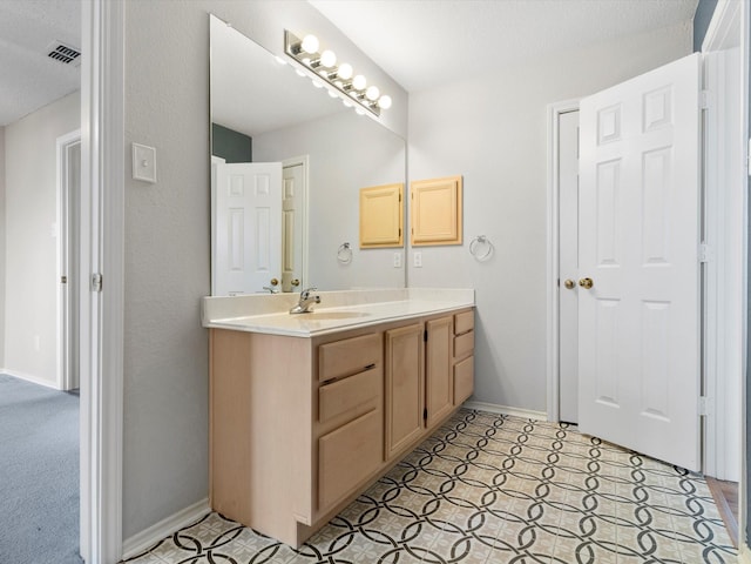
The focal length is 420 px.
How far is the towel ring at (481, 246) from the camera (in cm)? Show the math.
Endpoints: (481, 234), (481, 262)
Physical size ≈ 18.5 cm
Apparent size = 262 − 234 = 28 px
Depth = focal length × physical size / apparent size = 420 × 18.5 / 28 = 277.5 cm
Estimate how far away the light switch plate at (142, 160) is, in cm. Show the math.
Endpoints: (144, 144), (144, 182)
Physical size ≈ 12.4 cm
Apparent size = 182 − 144 = 38 px
Depth = focal length × physical size / apparent size = 420 × 12.4 / 38 = 137.1 cm
